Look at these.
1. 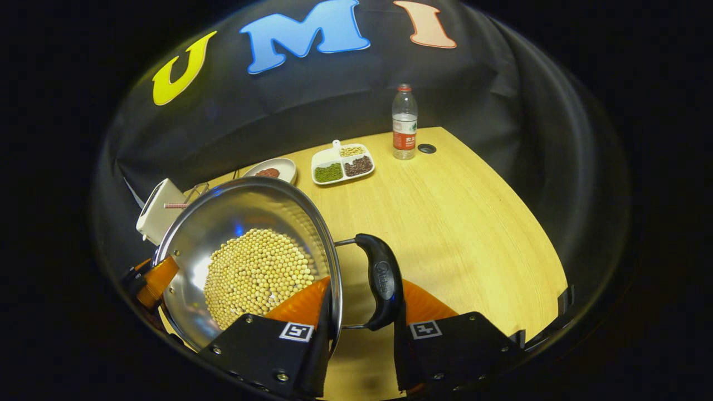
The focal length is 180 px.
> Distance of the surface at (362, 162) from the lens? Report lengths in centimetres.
around 44.4 cm
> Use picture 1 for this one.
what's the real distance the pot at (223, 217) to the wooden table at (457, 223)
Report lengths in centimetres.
around 38.8 cm
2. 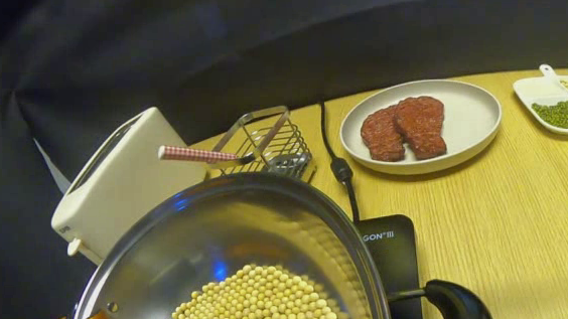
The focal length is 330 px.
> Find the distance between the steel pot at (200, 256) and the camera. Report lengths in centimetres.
around 25.4 cm
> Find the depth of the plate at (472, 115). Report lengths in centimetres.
around 37.0 cm
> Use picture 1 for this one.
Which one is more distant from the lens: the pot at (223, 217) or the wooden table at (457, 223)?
the wooden table
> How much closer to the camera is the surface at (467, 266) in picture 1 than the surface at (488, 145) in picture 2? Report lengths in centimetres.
8.5 cm
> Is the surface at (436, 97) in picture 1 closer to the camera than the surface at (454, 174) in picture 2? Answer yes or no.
no
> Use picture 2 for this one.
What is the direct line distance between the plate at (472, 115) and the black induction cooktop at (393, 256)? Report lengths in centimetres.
around 28.3 cm
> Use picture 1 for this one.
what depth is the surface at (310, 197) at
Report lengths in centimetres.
around 40.3 cm
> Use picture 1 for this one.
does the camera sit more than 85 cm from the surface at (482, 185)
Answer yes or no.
no
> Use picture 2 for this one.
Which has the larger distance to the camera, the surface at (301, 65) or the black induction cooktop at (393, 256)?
the surface at (301, 65)
